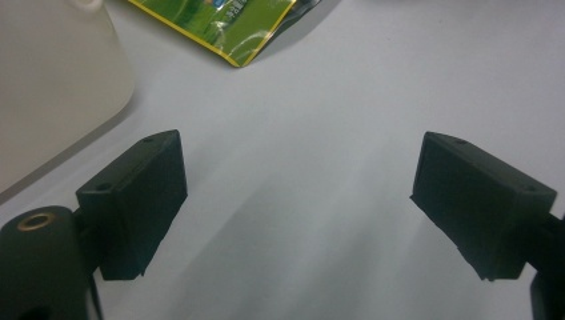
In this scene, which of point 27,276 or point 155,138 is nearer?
point 27,276

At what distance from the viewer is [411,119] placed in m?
0.149

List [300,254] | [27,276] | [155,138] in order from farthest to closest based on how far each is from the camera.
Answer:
[300,254] > [155,138] > [27,276]

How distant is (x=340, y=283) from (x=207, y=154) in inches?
3.14

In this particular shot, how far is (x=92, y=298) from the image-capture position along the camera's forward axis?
4.8 cm

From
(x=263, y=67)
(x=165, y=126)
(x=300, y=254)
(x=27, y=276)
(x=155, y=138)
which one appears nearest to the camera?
(x=27, y=276)

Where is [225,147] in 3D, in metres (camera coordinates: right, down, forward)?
(-0.027, -0.006, 0.137)

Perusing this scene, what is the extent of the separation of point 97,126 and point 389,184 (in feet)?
0.445

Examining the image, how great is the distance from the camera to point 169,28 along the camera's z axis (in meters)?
0.180

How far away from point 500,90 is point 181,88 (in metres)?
0.178

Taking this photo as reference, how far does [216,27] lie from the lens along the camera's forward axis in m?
0.163

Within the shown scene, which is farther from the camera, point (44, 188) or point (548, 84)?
point (548, 84)

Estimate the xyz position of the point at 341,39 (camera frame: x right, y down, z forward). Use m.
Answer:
(0.037, -0.075, 0.180)

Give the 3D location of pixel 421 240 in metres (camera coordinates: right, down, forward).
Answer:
(0.057, 0.033, 0.117)

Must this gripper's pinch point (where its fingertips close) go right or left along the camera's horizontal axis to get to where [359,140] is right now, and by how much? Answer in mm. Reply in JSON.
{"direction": "right", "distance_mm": 33}

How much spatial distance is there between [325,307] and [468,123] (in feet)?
0.386

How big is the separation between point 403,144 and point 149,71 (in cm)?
14.1

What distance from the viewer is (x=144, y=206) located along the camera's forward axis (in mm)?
73

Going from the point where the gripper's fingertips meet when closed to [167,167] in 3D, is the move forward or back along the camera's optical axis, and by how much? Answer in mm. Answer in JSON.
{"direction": "back", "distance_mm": 21}

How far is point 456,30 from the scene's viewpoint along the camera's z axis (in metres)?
0.189

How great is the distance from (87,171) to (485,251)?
0.491ft

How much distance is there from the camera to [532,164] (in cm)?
13.8

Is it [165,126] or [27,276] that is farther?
[165,126]

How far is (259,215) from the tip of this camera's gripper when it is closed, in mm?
34

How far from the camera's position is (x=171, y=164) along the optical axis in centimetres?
8.9

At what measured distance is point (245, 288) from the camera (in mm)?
106

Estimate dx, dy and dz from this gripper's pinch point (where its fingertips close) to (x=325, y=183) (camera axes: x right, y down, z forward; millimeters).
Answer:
(15, 15, 21)
